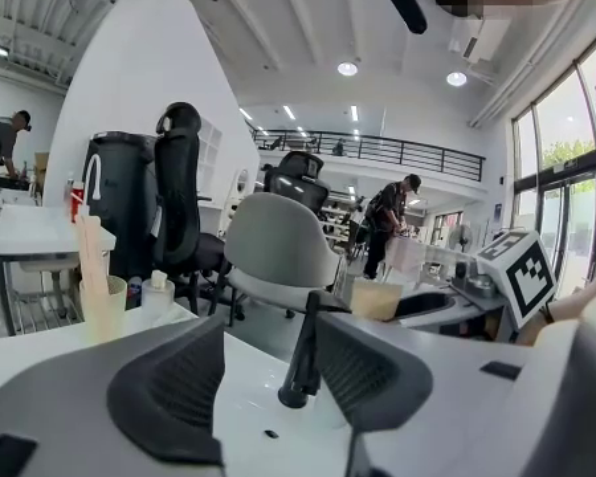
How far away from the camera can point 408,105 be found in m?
5.183

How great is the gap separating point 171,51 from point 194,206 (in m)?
2.728

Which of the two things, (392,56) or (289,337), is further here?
(392,56)

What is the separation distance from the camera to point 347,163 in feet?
18.778

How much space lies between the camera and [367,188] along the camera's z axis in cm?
638.2

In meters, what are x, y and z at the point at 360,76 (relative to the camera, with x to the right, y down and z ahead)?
(2.181, -5.085, 5.178)

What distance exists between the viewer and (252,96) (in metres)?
5.983

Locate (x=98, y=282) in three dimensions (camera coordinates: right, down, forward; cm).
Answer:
(-31.2, 8.0, 22.6)

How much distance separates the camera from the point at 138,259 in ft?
3.408

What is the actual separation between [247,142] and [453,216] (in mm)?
7628

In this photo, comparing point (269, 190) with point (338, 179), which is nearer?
point (269, 190)

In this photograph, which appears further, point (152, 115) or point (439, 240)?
point (439, 240)

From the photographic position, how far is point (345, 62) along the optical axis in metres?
4.150

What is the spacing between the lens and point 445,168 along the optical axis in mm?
5130

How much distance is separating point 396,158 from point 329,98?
2.853m

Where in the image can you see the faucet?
(302,353)

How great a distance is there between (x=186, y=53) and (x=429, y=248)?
12.479 ft

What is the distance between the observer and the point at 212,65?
7.973 ft
